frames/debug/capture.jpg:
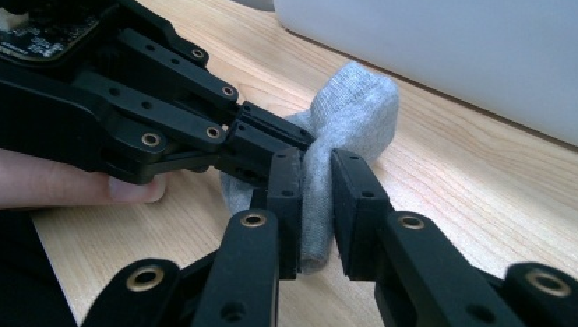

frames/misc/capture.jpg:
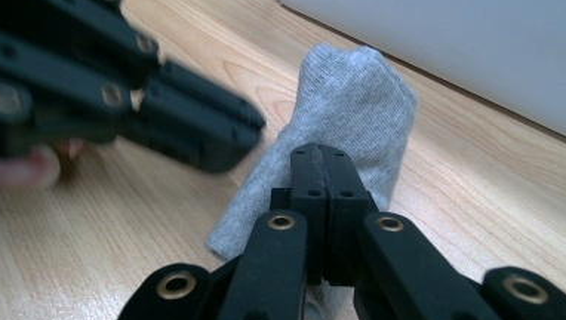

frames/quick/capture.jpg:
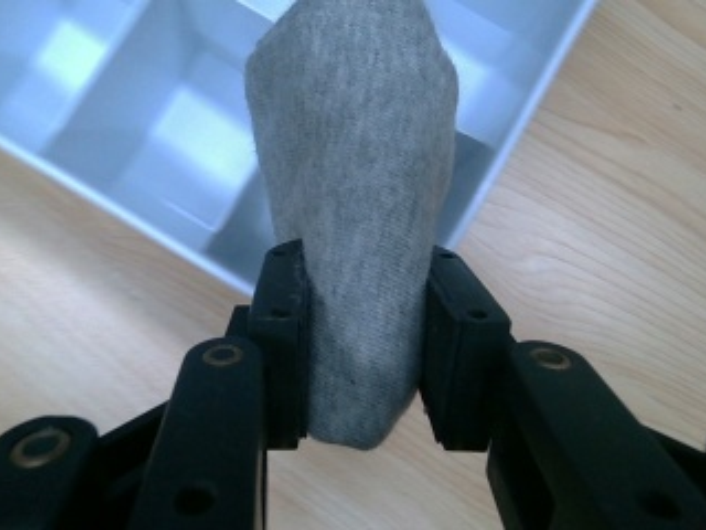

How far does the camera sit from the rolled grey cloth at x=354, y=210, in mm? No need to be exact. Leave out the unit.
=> 83
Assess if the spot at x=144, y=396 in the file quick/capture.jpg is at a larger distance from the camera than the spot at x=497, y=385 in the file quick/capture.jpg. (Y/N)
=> Y
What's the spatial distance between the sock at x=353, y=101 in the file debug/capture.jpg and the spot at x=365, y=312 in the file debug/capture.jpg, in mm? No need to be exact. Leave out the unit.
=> 80
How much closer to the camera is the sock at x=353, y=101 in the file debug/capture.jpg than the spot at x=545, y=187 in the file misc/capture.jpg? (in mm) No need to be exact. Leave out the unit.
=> 29
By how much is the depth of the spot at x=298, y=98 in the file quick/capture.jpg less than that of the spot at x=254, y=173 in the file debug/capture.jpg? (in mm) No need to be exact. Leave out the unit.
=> 42
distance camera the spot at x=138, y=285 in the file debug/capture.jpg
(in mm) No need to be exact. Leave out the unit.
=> 54
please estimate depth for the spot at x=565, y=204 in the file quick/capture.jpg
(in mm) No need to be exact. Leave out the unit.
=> 221
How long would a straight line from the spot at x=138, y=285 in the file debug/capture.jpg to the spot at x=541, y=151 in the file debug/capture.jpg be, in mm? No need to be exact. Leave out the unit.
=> 184
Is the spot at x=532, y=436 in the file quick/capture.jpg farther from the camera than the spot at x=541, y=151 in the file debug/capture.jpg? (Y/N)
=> N
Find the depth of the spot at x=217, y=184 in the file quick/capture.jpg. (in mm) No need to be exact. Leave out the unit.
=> 205
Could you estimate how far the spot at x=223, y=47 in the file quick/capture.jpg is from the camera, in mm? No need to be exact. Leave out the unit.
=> 196
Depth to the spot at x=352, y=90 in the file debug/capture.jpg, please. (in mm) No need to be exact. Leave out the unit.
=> 101
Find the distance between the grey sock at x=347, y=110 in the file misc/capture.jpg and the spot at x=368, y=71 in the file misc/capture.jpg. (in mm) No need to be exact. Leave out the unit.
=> 12
